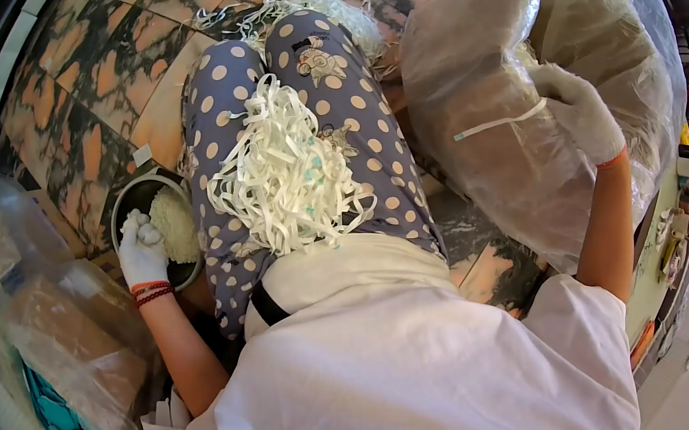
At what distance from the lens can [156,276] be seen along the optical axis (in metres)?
0.332

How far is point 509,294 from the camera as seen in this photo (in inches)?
35.97

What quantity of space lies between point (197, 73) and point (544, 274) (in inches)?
50.81

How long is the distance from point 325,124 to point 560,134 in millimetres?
285

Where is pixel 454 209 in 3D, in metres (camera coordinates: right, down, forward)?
(0.343, -0.019, 0.818)

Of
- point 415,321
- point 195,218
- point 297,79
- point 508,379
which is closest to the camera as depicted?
point 508,379

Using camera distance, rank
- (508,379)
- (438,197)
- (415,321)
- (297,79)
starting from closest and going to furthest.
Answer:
(508,379), (415,321), (297,79), (438,197)

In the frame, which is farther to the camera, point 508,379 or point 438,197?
point 438,197

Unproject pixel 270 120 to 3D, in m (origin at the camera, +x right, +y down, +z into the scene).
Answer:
(-0.086, -0.108, 0.295)

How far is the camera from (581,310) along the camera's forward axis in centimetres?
19.8

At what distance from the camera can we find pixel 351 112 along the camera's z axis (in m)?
0.317

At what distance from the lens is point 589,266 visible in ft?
0.829

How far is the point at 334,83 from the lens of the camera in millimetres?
305

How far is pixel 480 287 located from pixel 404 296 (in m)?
0.785

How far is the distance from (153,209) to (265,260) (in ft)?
1.472

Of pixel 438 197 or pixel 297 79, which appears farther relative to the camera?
pixel 438 197

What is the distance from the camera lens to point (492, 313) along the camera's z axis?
0.743ft

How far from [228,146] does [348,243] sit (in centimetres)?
18.8

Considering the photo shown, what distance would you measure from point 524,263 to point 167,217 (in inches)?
47.02

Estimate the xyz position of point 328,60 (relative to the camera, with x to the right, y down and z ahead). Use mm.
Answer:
(-23, -187, 298)

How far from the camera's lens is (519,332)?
21.0 centimetres

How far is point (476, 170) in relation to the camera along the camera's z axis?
388 mm

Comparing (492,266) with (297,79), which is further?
(492,266)
